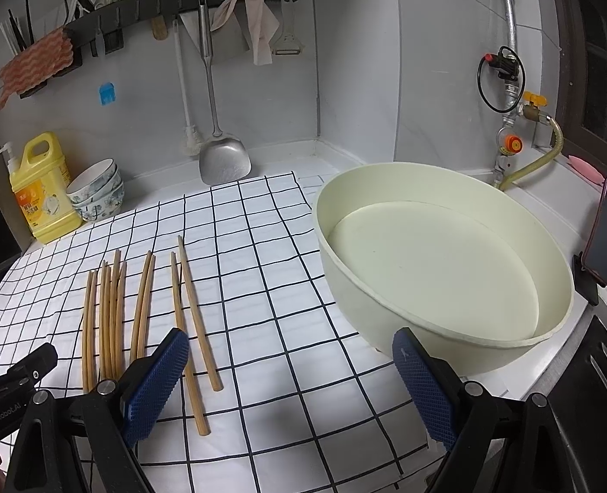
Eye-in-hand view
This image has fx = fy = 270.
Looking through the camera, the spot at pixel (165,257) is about 31.7 centimetres away.
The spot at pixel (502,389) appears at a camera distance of 16.3 centimetres.
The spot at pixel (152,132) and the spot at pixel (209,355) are 46.5 centimetres apart.
